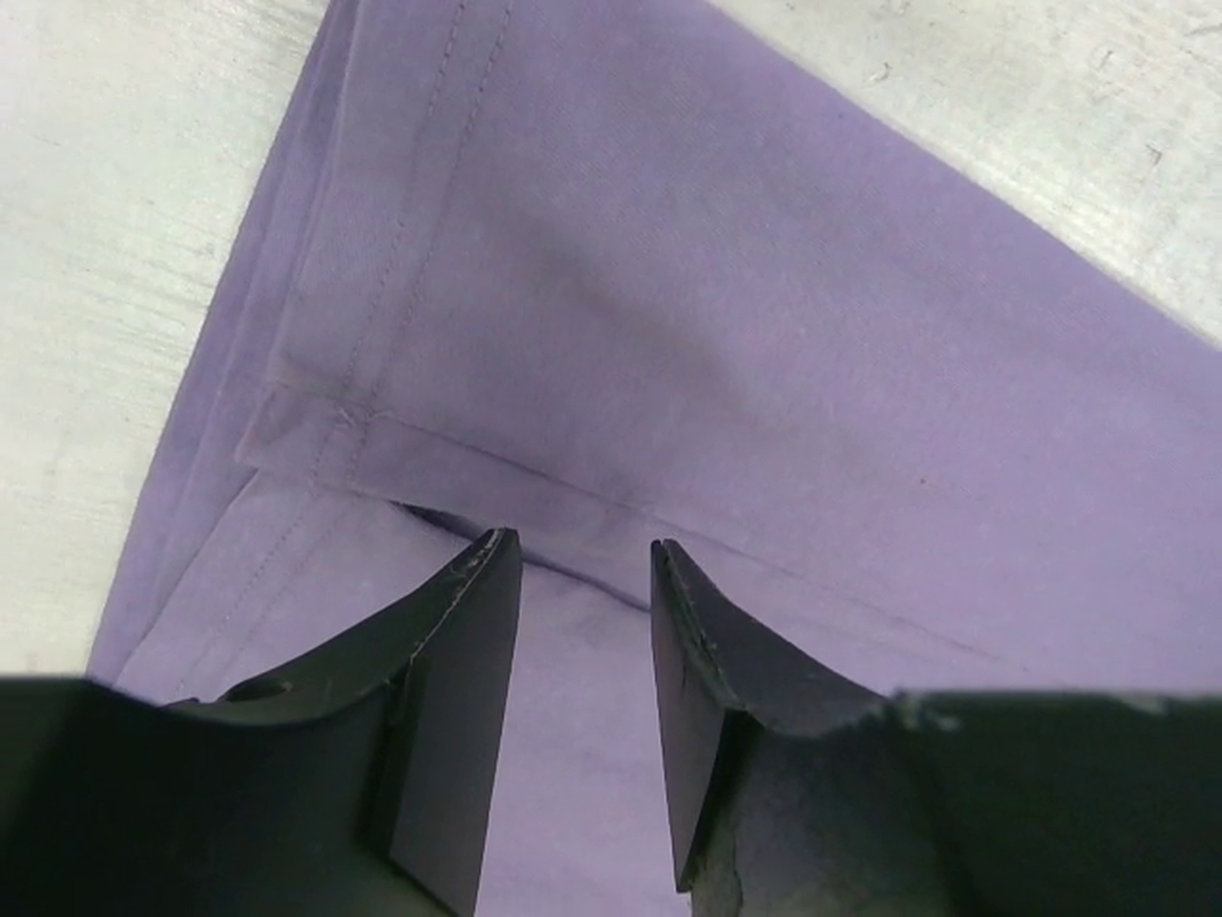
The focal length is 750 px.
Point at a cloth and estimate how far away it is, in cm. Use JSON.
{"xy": [583, 277], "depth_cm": 14.9}
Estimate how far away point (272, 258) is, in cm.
13.9
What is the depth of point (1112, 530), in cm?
20.9
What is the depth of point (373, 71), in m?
0.124
